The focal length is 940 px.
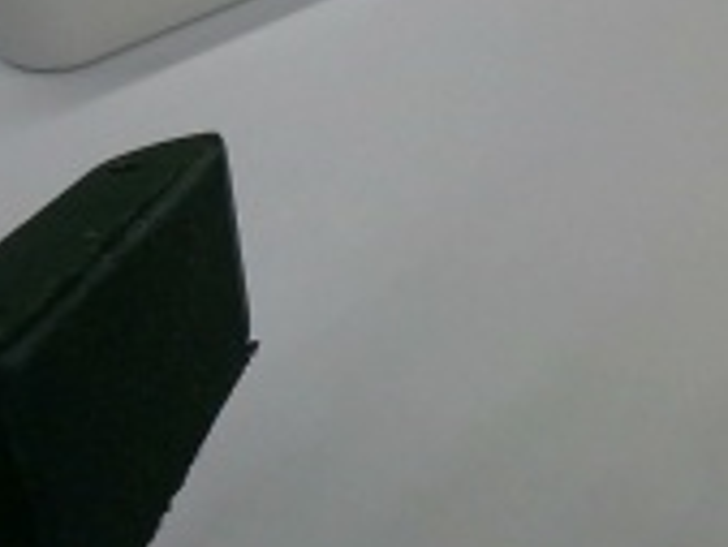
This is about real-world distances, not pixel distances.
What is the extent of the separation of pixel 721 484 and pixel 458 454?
45mm

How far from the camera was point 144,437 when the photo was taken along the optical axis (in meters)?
0.087

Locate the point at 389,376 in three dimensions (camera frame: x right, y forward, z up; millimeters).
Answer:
(6, 174, -19)

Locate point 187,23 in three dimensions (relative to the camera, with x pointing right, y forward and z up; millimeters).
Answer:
(-43, 249, 64)

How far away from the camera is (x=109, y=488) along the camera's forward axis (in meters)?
0.083

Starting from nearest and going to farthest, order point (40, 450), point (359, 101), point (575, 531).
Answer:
point (40, 450), point (575, 531), point (359, 101)

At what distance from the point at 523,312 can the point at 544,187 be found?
0.111 feet

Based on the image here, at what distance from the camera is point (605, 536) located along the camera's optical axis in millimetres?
149

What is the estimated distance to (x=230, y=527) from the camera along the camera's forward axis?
0.160 metres

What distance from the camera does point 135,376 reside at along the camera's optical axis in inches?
3.38

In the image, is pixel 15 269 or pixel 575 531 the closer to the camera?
pixel 15 269

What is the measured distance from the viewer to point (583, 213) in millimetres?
192

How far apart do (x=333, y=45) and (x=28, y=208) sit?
0.079 meters

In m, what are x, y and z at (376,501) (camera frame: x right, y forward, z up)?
(0.003, 0.159, -0.038)

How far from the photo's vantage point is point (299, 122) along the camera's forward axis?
221mm

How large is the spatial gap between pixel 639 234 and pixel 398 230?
50 millimetres

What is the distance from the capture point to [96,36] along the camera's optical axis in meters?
0.236

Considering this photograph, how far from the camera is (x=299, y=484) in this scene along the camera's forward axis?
0.163 m

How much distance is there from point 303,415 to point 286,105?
0.084 metres

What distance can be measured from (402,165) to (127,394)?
0.131 metres

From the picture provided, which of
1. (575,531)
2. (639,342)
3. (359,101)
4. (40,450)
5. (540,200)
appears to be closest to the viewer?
(40,450)

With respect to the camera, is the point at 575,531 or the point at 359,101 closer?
the point at 575,531

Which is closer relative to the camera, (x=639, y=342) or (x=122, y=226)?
(x=122, y=226)
